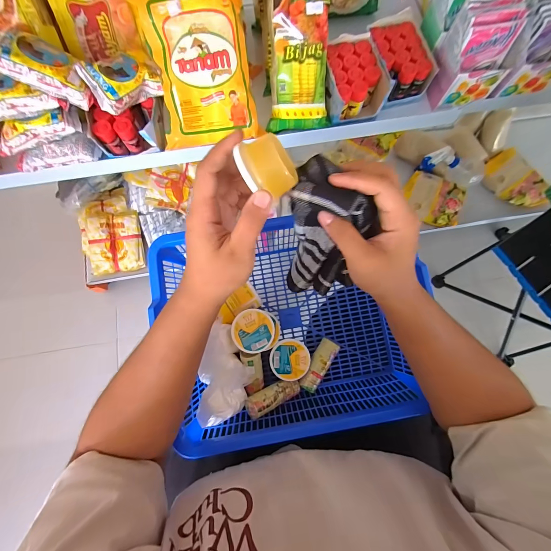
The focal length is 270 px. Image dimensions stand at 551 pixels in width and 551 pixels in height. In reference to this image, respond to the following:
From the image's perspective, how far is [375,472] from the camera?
10.44 inches

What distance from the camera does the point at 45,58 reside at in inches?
12.71

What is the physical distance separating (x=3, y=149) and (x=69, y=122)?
0.09m

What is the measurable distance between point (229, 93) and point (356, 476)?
45.8 cm

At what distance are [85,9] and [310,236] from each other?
42.4cm

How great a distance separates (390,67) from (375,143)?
424mm

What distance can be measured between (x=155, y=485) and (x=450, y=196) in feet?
3.23

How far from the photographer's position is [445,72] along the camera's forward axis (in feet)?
1.34

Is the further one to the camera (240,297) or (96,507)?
(240,297)

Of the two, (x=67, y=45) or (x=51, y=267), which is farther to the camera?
(x=51, y=267)

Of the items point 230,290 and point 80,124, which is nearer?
point 230,290

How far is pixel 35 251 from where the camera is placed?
4.631ft

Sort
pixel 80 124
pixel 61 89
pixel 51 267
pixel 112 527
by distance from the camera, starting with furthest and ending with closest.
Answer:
pixel 51 267
pixel 80 124
pixel 61 89
pixel 112 527

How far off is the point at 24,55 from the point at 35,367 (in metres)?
1.52

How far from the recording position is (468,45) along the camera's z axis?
372 millimetres

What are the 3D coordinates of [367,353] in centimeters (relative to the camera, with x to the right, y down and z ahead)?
(14.2, 12.1, 42.1)

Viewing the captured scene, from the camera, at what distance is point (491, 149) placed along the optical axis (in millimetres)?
893

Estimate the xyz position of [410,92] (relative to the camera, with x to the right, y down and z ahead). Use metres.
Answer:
(0.216, -0.293, 0.437)

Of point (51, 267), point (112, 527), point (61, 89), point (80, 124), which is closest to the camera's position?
point (112, 527)

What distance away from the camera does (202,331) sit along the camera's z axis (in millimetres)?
264

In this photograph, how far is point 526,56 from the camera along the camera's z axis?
39.2 cm

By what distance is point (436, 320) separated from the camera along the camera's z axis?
0.27 meters

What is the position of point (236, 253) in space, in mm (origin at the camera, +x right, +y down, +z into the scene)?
(-32, -18, 223)
